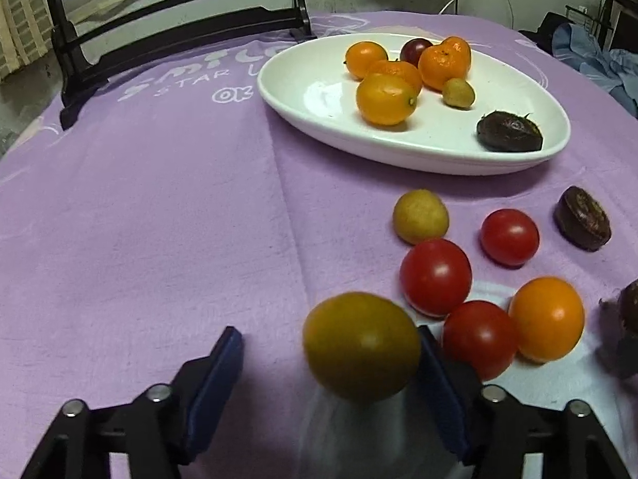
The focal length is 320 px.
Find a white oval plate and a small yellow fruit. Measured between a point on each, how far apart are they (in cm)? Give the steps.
White oval plate: at (304, 90), depth: about 24.3 cm
Small yellow fruit: at (421, 216), depth: about 13.5 cm
Difference across the image: about 13.2 cm
Depth difference = 24.3 - 13.5 = 10.8 cm
Total distance = sqrt(difference across the image^2 + depth difference^2) = sqrt(13.2^2 + 10.8^2) = 17.1 cm
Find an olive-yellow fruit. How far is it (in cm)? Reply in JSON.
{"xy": [362, 346], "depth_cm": 9.0}
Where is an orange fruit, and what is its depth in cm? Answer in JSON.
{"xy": [546, 319], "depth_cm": 9.3}
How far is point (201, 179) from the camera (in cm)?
18.5
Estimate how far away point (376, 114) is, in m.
0.19
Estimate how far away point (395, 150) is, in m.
0.15
